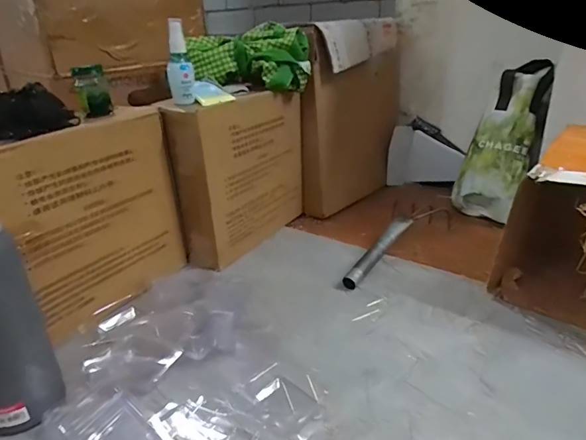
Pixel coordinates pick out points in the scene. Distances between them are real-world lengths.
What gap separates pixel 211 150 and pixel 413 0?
0.664 m

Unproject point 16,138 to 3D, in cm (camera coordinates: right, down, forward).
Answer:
(-33.5, -9.9, 52.6)

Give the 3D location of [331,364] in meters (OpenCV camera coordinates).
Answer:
(0.047, 0.174, 0.522)

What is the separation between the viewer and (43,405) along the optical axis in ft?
1.539

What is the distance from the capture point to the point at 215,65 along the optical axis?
0.769 meters

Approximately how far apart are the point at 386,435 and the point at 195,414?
0.642 feet

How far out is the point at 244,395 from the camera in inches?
18.88

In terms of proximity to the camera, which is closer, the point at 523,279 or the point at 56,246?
the point at 56,246

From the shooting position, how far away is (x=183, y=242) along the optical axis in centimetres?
75.1

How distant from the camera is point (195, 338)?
0.536 m

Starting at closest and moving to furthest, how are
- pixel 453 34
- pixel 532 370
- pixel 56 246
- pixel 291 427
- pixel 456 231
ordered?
pixel 291 427 < pixel 532 370 < pixel 56 246 < pixel 456 231 < pixel 453 34

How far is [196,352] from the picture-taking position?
536 millimetres

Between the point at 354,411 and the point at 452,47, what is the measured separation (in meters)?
0.869

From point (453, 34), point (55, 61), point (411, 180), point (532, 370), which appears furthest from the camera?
point (411, 180)

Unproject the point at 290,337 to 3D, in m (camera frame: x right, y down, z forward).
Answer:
(-0.004, 0.151, 0.557)

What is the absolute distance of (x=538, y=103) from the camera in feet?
2.724

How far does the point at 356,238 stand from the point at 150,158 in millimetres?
430

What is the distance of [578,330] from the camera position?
575 mm

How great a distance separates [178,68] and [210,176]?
6.70 inches

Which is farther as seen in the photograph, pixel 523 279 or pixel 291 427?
pixel 523 279

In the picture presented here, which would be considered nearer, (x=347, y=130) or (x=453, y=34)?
(x=347, y=130)

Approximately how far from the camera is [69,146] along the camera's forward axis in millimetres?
548

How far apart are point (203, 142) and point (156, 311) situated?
0.259m
